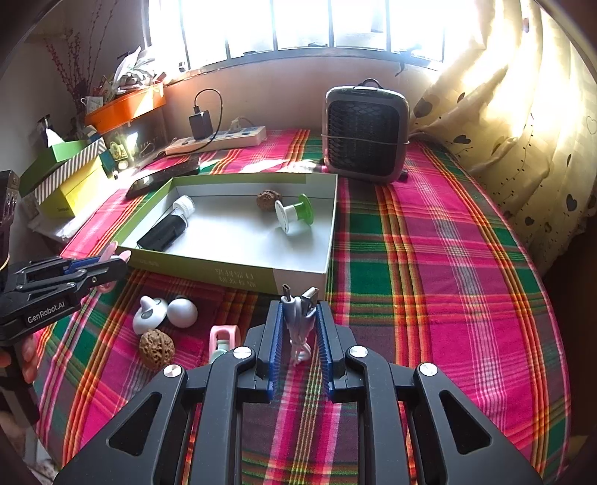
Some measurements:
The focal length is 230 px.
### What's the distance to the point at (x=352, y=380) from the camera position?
about 69 mm

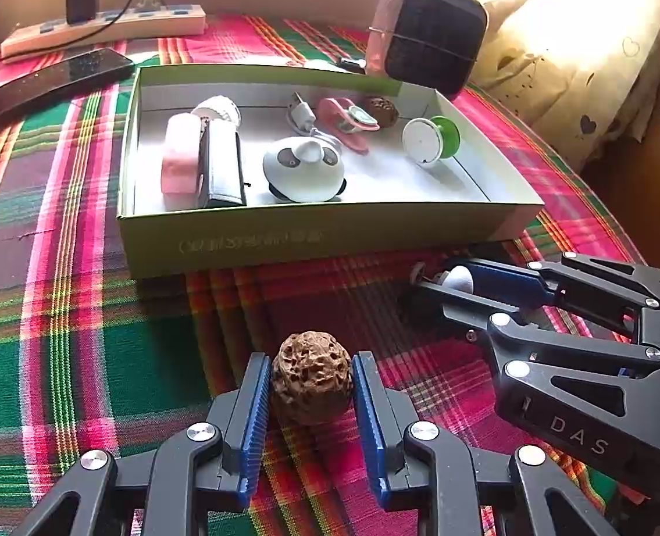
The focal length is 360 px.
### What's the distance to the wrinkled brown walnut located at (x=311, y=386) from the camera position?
about 103 mm

